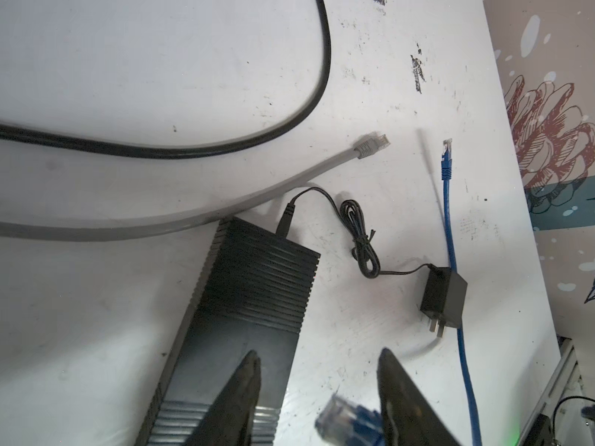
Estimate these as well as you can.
Question: Estimate depth: the point at column 446, row 254.
Answer: 29 cm from the camera.

Question: I want the one farther from the camera, the point at column 243, row 16 or the point at column 28, row 173.
Answer: The point at column 243, row 16, I'd say.

Question: In terms of distance to the camera, which is greater: the point at column 274, row 114 or the point at column 170, row 321?
Answer: It's the point at column 274, row 114.

Question: How far is the point at column 79, row 26 from where the picture was taken?
Answer: It's roughly 15 cm from the lens.

Question: how far away is the point at column 209, row 237 from the camera in this shot
Answer: Estimated at 17 cm.

Question: Measure how far the point at column 28, row 173 and the point at column 79, row 26 are from each other.
Answer: I get 8 cm.

